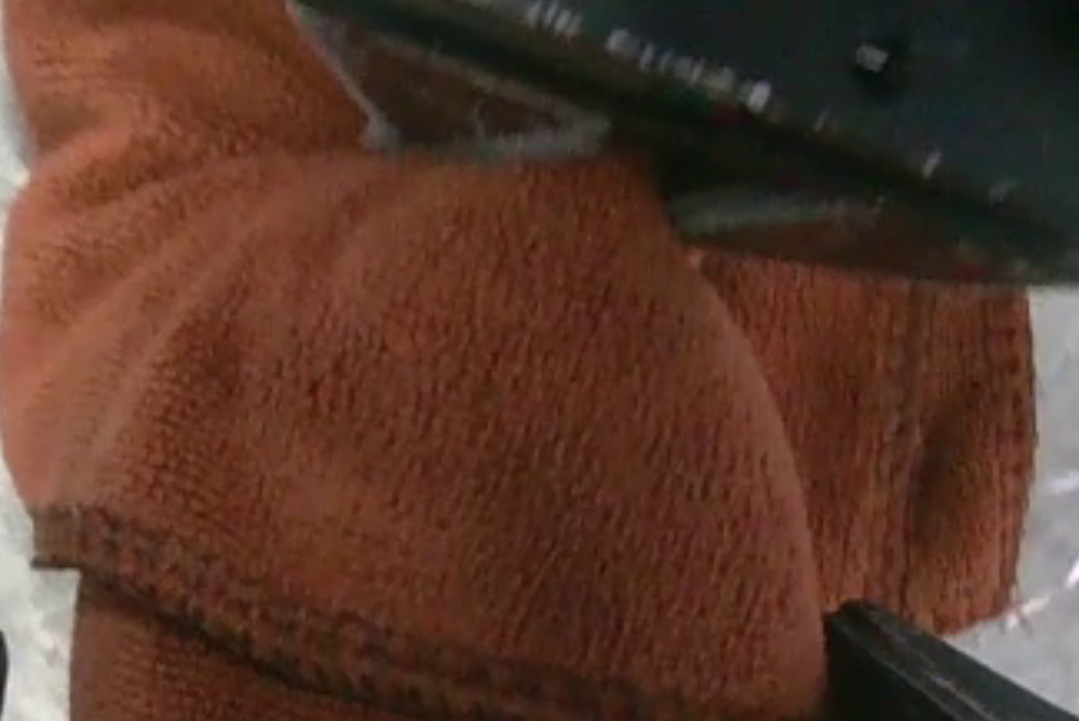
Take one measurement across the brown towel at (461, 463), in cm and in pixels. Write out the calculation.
Physical size ≈ 12.8 cm
Endpoints: (9, 455), (1028, 475)
Size in the image = √((1028 − 9)² + (475 − 455)²) = 1019 px
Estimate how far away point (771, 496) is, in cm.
12.6
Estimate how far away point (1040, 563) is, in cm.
20.1
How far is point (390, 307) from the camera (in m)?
0.121
